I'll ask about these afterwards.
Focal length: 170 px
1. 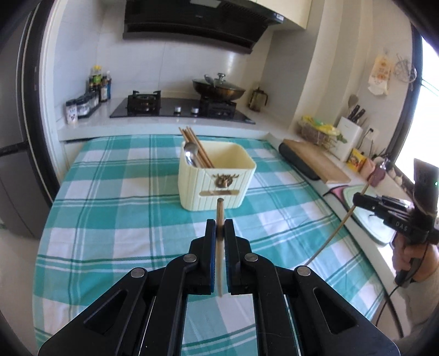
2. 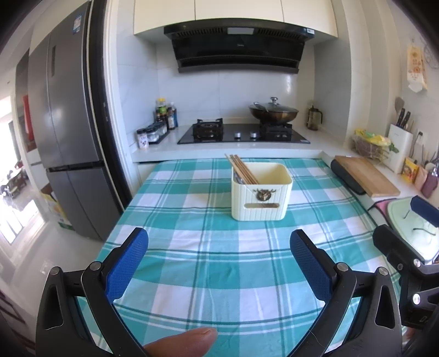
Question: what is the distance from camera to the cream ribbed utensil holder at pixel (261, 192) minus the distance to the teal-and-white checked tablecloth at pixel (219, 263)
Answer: about 5.4 cm

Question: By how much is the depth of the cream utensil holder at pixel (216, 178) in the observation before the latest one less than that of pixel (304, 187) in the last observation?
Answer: 24.5 cm

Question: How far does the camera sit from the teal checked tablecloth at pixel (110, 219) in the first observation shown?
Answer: about 31.4 cm

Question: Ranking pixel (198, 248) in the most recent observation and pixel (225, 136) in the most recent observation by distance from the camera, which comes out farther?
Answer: pixel (225, 136) in the most recent observation

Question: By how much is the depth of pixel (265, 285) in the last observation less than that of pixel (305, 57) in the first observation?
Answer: 41.5 cm

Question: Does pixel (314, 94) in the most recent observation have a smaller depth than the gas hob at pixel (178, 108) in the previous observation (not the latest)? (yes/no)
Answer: no

